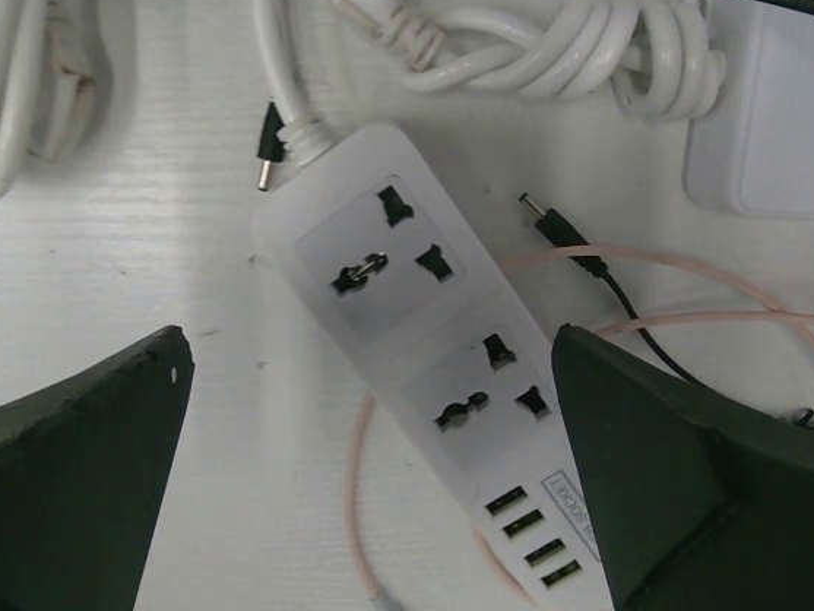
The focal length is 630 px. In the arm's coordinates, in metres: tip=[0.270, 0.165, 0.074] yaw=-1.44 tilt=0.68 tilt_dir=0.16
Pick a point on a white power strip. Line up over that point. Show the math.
White power strip: pixel (366, 237)
Going straight down, the gripper lands at: (371, 306)
Offset right in the image ≈ -0.002 m
Offset up in the image ≈ 0.018 m
Image right, in the arm's axes = (cos(yaw), sin(yaw)) = (cos(-1.44), sin(-1.44)) = (0.130, -0.991)
Image up, in the arm's axes = (-sin(yaw), cos(yaw)) = (0.991, 0.130)
Move = offset right × image right + offset up × image up = -0.002 × (0.130, -0.991) + 0.018 × (0.991, 0.130) = (0.018, 0.004) m
Goal = tip + move = (0.270, 0.165) + (0.018, 0.004) = (0.288, 0.169) m
Distance to move = √(0.018² + 0.004²) = 0.018 m
Lined up already (within 0.02 m)? 0.018 < 0.02, so yes
